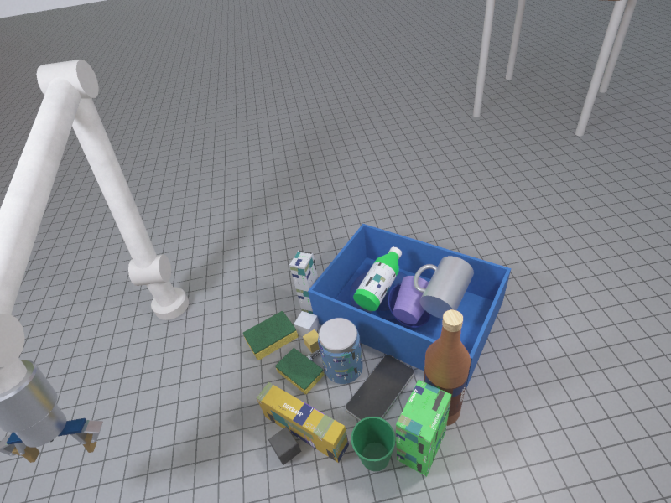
Q1. How far away does the phone at x=380, y=389 sit from the point where this was shot? Answer in millimetres.
A1. around 898 mm

Q2. Next, the distance between the phone at x=380, y=389 and the bottle at x=378, y=280. Answer in millimetres.
A2. around 234 mm

Q3. Determine the distance from point x=335, y=434 to the block at x=284, y=445. Answer in millimetres.
A3. around 111 mm

